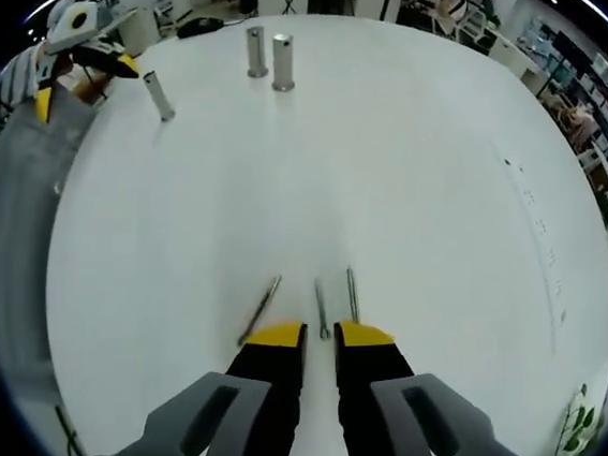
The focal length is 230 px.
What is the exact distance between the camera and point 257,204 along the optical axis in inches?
6.43

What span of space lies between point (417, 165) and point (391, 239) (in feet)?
0.27

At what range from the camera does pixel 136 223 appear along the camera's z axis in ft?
0.51

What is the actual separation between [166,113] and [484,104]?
0.47 meters

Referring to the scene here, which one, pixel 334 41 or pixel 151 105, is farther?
pixel 334 41

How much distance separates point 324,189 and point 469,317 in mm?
155

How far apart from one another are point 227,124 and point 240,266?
0.14 meters

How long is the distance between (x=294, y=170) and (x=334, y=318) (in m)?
0.11

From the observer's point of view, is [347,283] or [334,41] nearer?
[347,283]

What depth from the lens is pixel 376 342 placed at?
8.5 cm

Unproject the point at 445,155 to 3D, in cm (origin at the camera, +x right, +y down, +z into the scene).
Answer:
(14.5, -7.5, 19.2)

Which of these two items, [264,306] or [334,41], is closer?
[264,306]

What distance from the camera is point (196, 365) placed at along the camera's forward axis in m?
0.12

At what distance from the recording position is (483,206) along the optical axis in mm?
171

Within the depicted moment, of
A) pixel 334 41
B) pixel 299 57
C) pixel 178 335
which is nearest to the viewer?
pixel 178 335

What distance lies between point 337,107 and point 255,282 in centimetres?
18.3

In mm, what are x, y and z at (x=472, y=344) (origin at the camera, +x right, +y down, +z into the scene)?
(130, 93, 124)

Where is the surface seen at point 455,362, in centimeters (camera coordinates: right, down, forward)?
(11.1, 10.2, 12.0)

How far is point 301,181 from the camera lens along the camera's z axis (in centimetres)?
17.2

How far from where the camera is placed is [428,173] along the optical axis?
0.18m

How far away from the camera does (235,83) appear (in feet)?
0.74

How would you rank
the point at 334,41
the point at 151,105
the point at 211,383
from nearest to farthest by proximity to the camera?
the point at 211,383 < the point at 151,105 < the point at 334,41

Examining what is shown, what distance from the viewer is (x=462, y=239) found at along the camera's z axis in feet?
0.52
